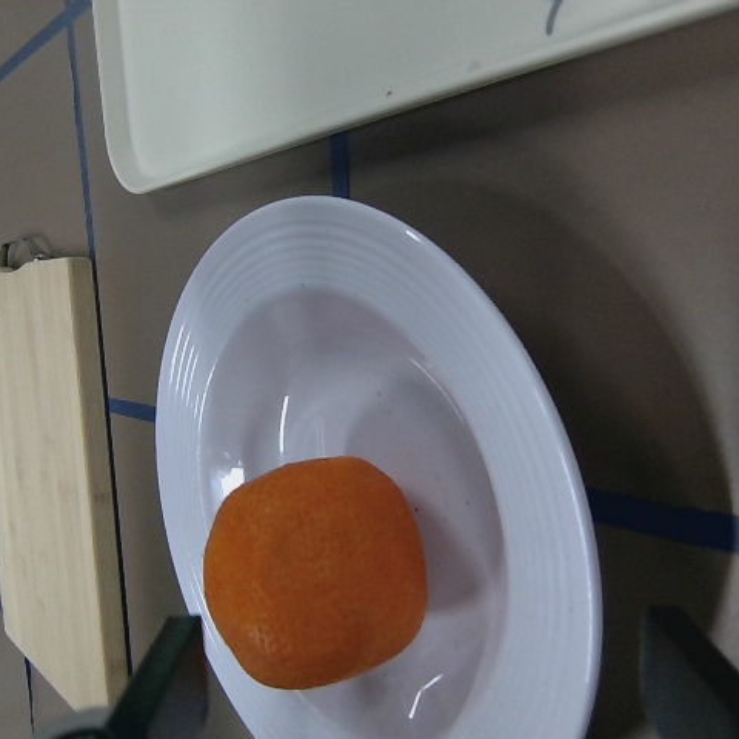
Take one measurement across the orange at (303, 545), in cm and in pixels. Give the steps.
True span ≈ 6.6 cm
Edge pixels: (274, 469), (354, 674)
Apparent span = sqrt((354 - 274)^2 + (674 - 469)^2) = 220 px
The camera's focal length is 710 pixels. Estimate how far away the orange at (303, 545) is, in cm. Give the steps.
Distance from the camera = focal length * true span / apparent span = 710 * 6.6 / 220 = 21.3 cm
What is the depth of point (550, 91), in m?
0.196
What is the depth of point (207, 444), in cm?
30.7
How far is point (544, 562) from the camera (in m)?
0.182
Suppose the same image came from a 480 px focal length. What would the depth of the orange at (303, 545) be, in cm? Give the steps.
Distance from the camera = focal length * true span / apparent span = 480 * 6.6 / 220 = 14.4 cm
